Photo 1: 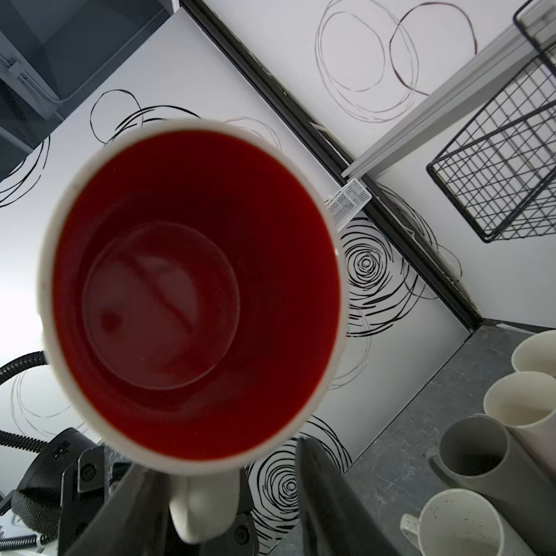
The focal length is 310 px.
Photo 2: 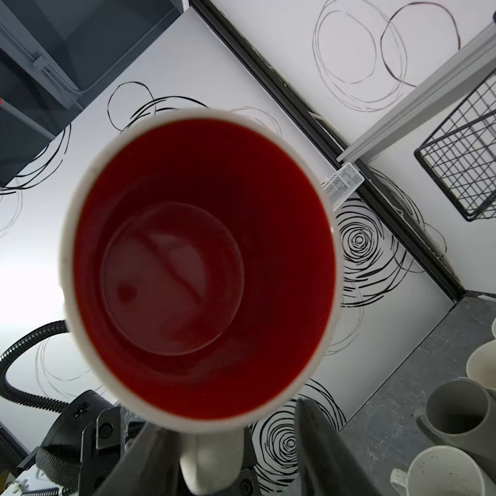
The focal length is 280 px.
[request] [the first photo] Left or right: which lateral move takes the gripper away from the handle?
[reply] left
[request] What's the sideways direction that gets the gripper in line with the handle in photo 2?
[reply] right
